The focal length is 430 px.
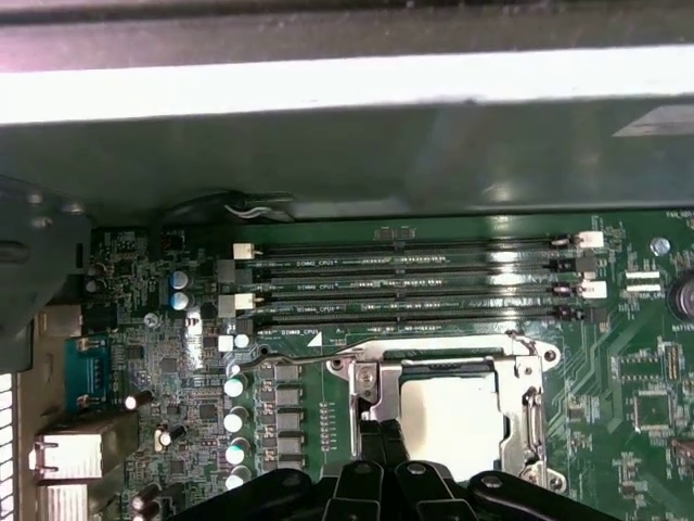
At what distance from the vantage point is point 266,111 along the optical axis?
44 mm

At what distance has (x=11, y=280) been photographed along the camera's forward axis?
0.12m

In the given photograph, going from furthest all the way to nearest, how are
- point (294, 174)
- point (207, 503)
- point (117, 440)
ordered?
1. point (117, 440)
2. point (294, 174)
3. point (207, 503)

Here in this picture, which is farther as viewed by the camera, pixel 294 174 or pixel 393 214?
pixel 393 214

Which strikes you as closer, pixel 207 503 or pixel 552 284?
pixel 207 503

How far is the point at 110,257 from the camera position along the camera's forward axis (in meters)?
0.19

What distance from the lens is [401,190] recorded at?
15.2 cm

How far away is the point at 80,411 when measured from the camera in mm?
182

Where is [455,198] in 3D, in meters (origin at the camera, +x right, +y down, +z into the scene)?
(0.042, -0.026, 0.166)

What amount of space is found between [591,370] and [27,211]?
221mm

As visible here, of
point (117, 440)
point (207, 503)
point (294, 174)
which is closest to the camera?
point (207, 503)

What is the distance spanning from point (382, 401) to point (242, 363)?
63 mm

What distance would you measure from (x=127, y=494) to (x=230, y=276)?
0.11 m

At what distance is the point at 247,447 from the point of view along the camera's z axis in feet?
0.61

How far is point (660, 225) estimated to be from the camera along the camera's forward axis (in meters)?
0.19

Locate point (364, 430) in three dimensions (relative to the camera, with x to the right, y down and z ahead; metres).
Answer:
(0.006, 0.054, 0.140)

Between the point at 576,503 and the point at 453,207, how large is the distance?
11.7cm

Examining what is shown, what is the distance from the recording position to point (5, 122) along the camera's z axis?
0.145ft

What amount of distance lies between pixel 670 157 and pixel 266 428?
175mm

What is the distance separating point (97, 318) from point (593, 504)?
228 mm

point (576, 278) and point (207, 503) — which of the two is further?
point (576, 278)

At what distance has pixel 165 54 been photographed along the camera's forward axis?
0.04m

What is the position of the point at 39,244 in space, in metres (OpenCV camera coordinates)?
(-0.095, -0.006, 0.131)
